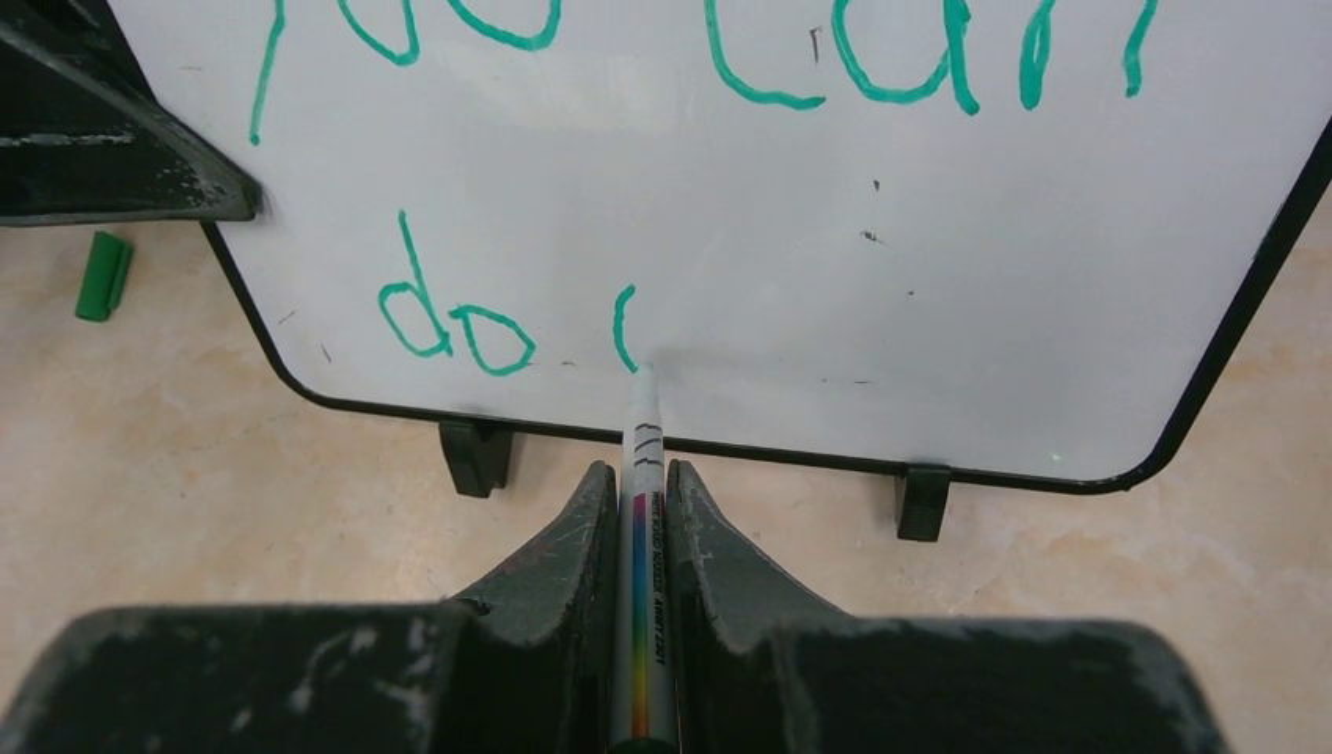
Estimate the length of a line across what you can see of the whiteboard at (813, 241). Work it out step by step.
Actual size: about 28.8 cm
Endpoints: (225, 241), (1262, 241)
Apparent size = 1262 - 225 = 1037 px
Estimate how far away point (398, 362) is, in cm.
23.8
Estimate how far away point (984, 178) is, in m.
0.16
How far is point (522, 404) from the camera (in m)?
0.24
